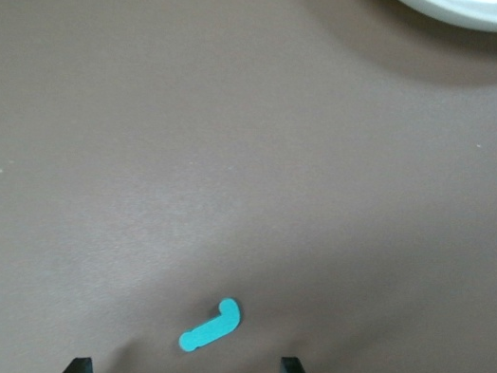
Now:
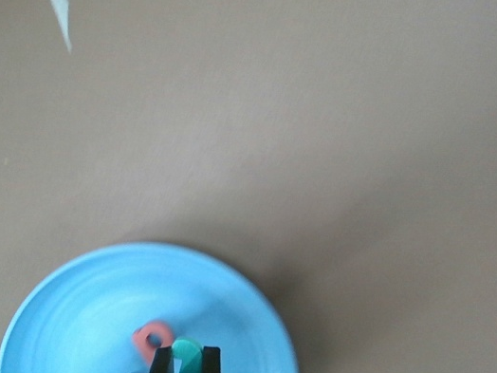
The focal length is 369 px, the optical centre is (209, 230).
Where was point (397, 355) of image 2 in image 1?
out of view
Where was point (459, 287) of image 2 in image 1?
out of view
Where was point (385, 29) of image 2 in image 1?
out of view
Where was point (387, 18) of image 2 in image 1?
out of view
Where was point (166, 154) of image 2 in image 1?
out of view
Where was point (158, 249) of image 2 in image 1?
out of view
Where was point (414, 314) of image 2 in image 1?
out of view
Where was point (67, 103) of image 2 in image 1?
out of view
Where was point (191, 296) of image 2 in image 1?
out of view
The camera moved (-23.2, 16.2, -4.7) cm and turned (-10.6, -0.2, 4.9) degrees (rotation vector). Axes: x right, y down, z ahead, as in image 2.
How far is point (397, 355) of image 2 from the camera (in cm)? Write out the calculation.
Match in image 1: out of view, so can't triangulate
Estimated depth ≈ 25.8 cm
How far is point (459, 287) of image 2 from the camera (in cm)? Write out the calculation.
Match in image 1: out of view, so can't triangulate
Estimated depth ≈ 25.4 cm
